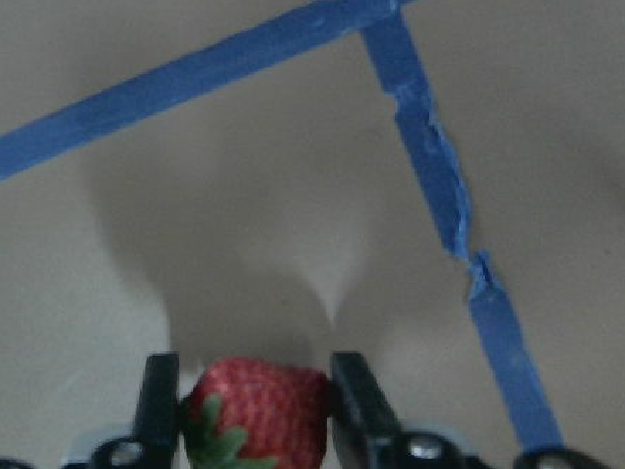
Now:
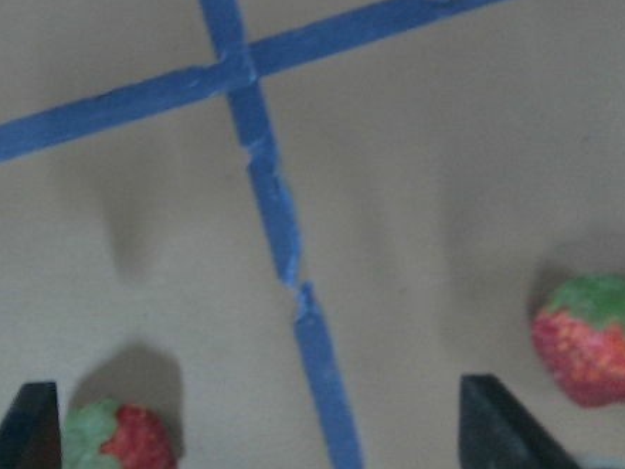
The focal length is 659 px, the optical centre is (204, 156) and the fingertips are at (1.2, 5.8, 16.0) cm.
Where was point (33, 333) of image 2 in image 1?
[157, 331]
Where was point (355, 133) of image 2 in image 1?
[530, 62]
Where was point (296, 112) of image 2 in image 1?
[452, 43]
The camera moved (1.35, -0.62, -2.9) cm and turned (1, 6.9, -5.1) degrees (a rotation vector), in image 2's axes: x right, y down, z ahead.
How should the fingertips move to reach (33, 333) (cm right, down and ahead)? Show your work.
Match in image 1: (157, 331)
Lens distortion: small
With the camera's turn undone = (157, 331) rotated by (-1, -6.9, 5.1) degrees = (59, 338)
Shift in x = 59 - 33 = 26 px
Pixels from centre = 59 - 204 = -145 px
Depth = (focal length · move right - pixels from centre · move ahead) / shift = (659 · 1.35 - (-145) · (-2.9)) / 26 = (889.65 - 420.5) / 26 = 469.15 / 26 = 18.0 cm
Right of the camera = (x - centre x) · depth / focal length = (33 - 204) · 18.0 / 659 = -4.7 cm
Down from the camera = (y - centre y) · depth / focal length = (333 - 156) · 18.0 / 659 = 4.8 cm
From the fingertips = (right, down, depth) - fingertips = (-4.7, 4.8, 18.0) - (1.2, 5.8, 16.0) = (-5.9, -1.0, 2.0) cm
Would closing now pinch that exact spot? no
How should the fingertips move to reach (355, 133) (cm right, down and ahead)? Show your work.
Match in image 1: (530, 62)
Lens distortion: small
With the camera's turn undone = (530, 62) rotated by (-1, -6.9, 5.1) degrees = (442, 103)
Shift in x = 442 - 355 = 87 px
Pixels from centre = 442 - 204 = 238 px
Depth = (focal length · move right - pixels from centre · move ahead) / shift = (659 · 1.35 - 238 · (-2.9)) / 87 = (889.65 - (-690.2)) / 87 = 1579.85 / 87 = 18.2 cm
Right of the camera = (x - centre x) · depth / focal length = (355 - 204) · 18.2 / 659 = 4.2 cm
Down from the camera = (y - centre y) · depth / focal length = (133 - 156) · 18.2 / 659 = -0.6 cm
From the fingertips = (right, down, depth) - fingertips = (4.2, -0.6, 18.2) - (1.2, 5.8, 16.0) = (3.0, -6.4, 2.2) cm
Would closing now pinch that exact spot? no
